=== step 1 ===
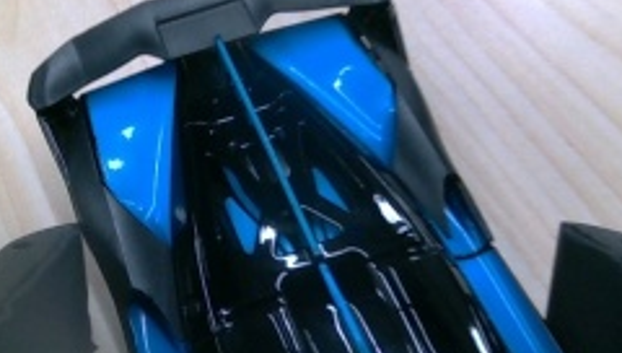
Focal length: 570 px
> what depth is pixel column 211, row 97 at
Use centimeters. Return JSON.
{"result_cm": 10.2}
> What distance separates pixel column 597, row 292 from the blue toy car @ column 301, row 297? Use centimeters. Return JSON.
{"result_cm": 4.1}
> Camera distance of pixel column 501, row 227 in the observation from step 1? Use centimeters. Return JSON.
{"result_cm": 12.4}
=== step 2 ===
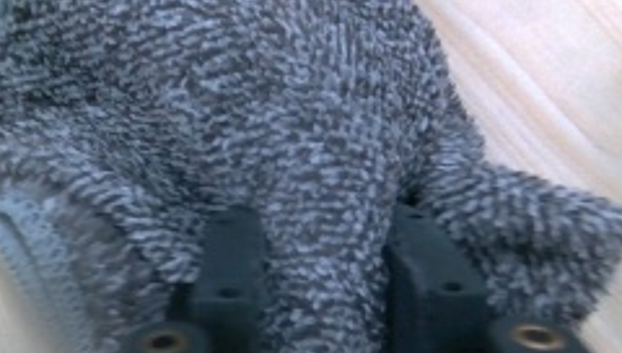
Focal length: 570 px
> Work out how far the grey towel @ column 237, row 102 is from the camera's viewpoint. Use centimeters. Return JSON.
{"result_cm": 9.4}
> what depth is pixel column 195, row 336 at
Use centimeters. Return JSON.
{"result_cm": 6.5}
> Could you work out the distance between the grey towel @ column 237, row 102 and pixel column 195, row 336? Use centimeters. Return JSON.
{"result_cm": 4.3}
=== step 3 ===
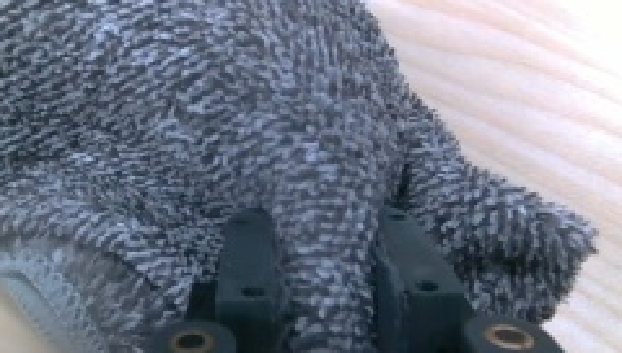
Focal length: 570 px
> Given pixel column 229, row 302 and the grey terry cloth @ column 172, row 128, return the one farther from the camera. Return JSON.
{"result": "grey terry cloth @ column 172, row 128"}
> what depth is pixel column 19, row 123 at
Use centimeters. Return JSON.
{"result_cm": 10.6}
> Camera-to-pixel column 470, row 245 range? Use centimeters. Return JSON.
{"result_cm": 9.9}
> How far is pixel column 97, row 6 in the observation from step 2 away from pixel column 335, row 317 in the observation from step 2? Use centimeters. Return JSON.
{"result_cm": 6.5}
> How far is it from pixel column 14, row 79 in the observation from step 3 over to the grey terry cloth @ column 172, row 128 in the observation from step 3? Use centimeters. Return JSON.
{"result_cm": 3.3}
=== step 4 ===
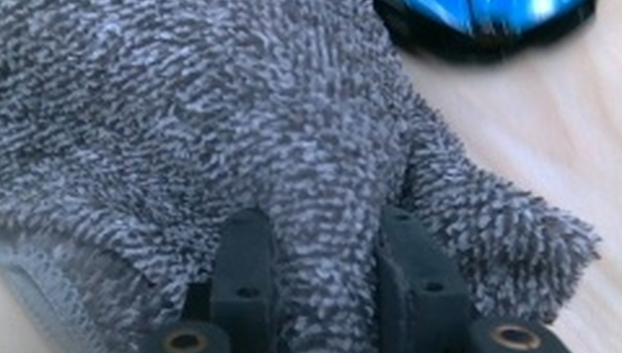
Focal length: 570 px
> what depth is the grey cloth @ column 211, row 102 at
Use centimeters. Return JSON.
{"result_cm": 9.8}
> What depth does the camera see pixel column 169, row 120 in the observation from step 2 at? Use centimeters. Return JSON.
{"result_cm": 9.4}
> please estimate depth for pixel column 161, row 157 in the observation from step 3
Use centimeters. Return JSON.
{"result_cm": 10.3}
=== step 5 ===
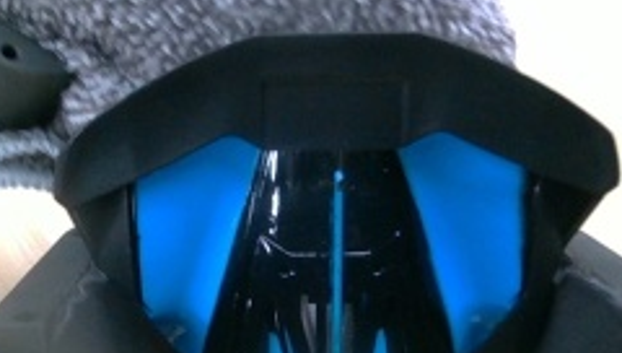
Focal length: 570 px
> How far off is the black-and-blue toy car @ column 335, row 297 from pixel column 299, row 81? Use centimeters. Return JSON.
{"result_cm": 3.0}
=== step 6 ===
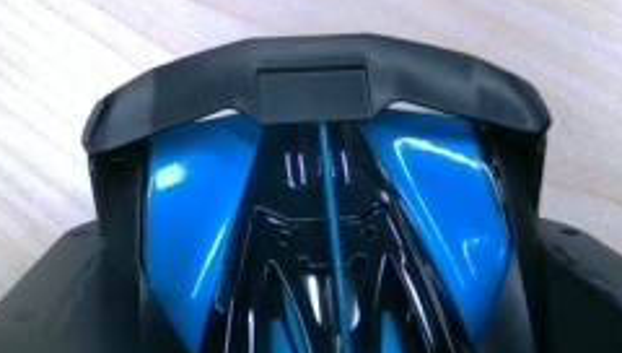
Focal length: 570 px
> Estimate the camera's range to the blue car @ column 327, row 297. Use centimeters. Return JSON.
{"result_cm": 7.0}
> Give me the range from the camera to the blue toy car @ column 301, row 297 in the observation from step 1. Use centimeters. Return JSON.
{"result_cm": 8.5}
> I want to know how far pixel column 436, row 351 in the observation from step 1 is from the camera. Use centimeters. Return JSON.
{"result_cm": 8.4}
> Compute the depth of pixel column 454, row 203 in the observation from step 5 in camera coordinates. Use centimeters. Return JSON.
{"result_cm": 7.4}
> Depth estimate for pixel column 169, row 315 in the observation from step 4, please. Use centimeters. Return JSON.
{"result_cm": 8.6}
